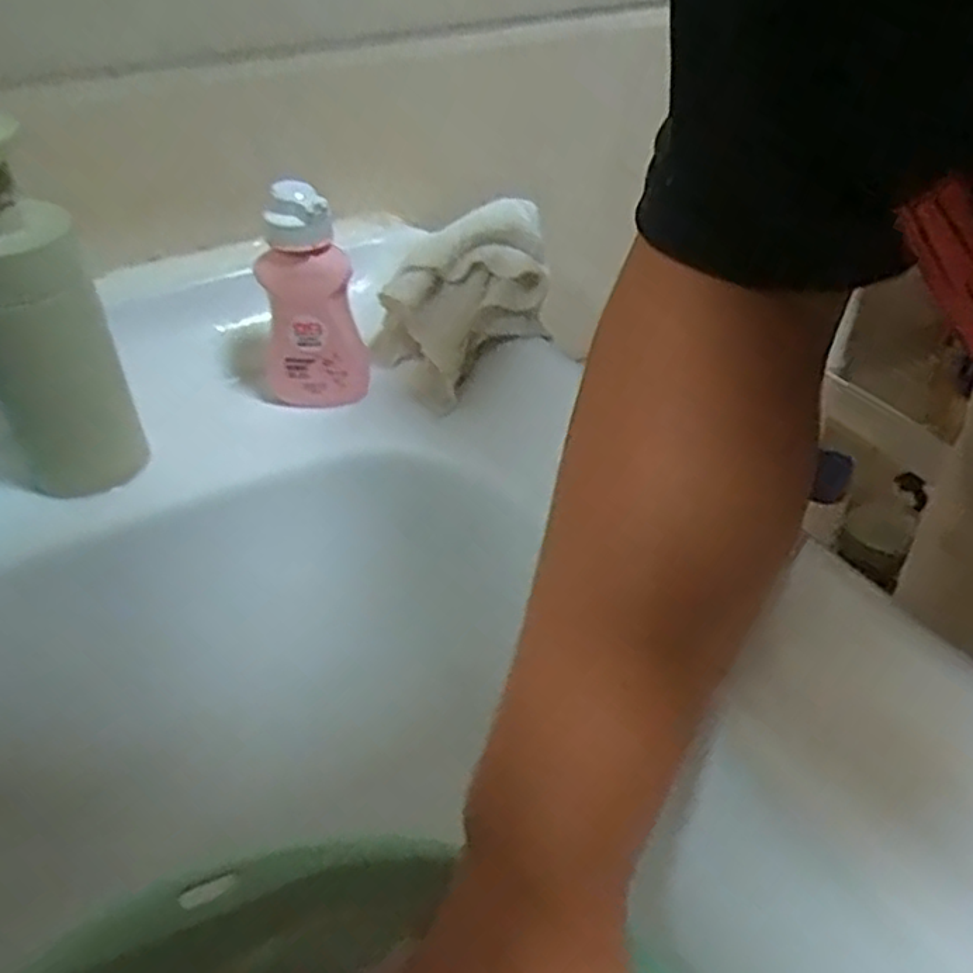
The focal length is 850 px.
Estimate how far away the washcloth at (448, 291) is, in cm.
46.9
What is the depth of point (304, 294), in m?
0.40
